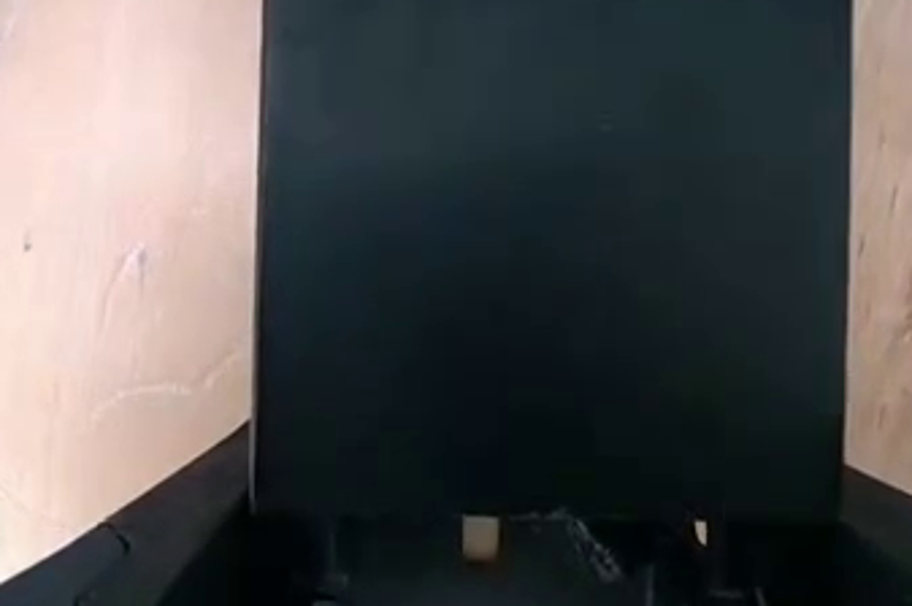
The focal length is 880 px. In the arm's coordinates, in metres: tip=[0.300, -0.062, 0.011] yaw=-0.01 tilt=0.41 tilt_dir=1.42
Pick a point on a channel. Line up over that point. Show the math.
Channel: at (558, 160)
Going straight down, the gripper lands at: (510, 456)
Gap right in the image ≈ -0.001 m
Gap up in the image ≈ 0.029 m
Image right, in the arm's axes = (cos(yaw), sin(yaw)) = (cos(-0.01), sin(-0.01)) = (1.000, -0.010)
Image up, in the arm's axes = (-sin(yaw), cos(yaw)) = (0.010, 1.000)
Move = gap right * image right + gap up * image up = -0.001 * (1.000, -0.010) + 0.029 * (0.010, 1.000) = (-0.001, 0.029) m
Target = tip + move = (0.300, -0.062) + (-0.001, 0.029) = (0.299, -0.033) m
Distance to move = sqrt((-0.001)^2 + 0.029^2) = 0.029 m
Already lined up (within 0.02 m)? 0.029 >= 0.02, so no
